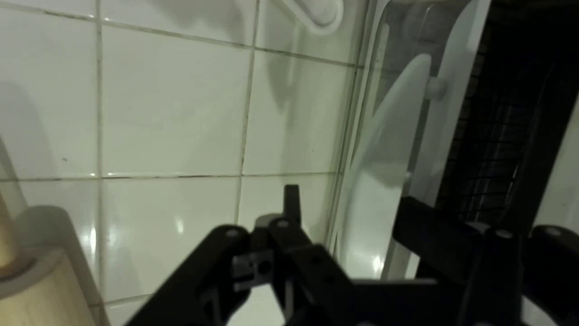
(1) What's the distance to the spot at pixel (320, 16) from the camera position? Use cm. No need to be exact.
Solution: about 30 cm
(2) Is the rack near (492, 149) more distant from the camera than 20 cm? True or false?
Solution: true
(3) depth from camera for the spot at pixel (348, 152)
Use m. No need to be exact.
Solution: about 0.33 m
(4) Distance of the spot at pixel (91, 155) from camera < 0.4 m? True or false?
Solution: true
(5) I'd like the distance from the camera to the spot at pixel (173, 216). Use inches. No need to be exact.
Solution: about 11 in
